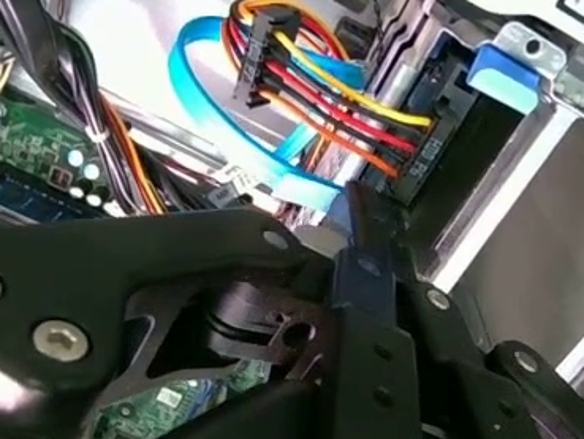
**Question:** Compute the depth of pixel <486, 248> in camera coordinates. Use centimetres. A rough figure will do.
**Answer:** 31 cm.

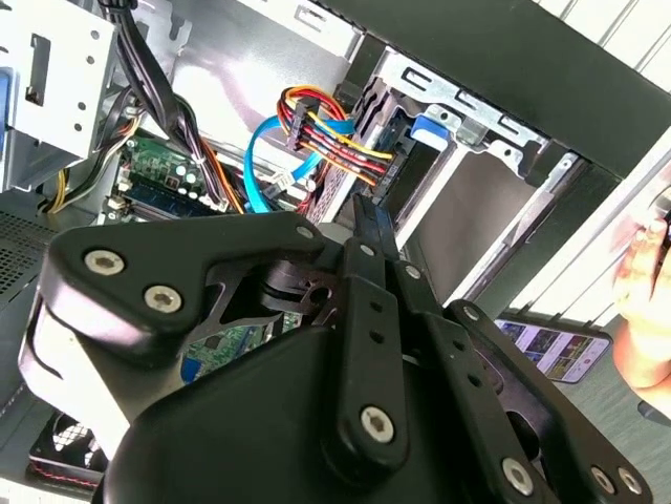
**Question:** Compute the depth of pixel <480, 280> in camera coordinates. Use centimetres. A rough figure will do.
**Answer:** 22 cm.

